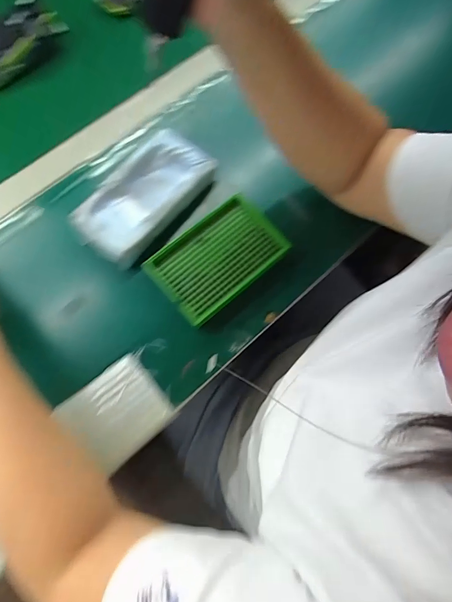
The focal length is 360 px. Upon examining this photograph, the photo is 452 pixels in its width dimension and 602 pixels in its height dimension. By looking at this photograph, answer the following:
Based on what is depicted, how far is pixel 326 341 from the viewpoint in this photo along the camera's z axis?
0.34 meters

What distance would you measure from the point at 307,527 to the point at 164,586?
0.294ft

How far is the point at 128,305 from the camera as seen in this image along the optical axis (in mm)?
448

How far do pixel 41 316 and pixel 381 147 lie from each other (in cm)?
41.2

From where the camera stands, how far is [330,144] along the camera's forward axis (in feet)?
1.40

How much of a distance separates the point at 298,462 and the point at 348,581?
102mm

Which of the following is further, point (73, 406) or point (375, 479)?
point (73, 406)

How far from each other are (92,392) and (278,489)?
0.699 ft

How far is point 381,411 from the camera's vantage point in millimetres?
249

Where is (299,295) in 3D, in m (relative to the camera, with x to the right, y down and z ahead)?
(0.084, -0.006, 0.412)

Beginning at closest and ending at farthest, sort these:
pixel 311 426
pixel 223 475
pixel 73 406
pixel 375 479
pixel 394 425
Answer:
pixel 375 479
pixel 394 425
pixel 311 426
pixel 73 406
pixel 223 475

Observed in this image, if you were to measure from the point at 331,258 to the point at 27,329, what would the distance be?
0.36m

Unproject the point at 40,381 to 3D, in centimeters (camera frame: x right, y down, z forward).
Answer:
(-22.6, 9.8, 43.8)

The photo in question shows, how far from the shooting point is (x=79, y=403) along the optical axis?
0.37 meters

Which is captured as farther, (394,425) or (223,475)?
(223,475)

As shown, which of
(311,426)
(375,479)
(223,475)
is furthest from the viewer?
(223,475)

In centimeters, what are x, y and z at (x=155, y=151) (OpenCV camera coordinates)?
(-8.2, -17.5, 42.1)

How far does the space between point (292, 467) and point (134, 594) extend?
0.414 feet

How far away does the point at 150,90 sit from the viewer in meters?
0.47

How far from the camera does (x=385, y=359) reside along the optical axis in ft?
0.91

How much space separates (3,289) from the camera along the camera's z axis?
0.40m

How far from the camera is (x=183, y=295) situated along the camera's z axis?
1.295 feet
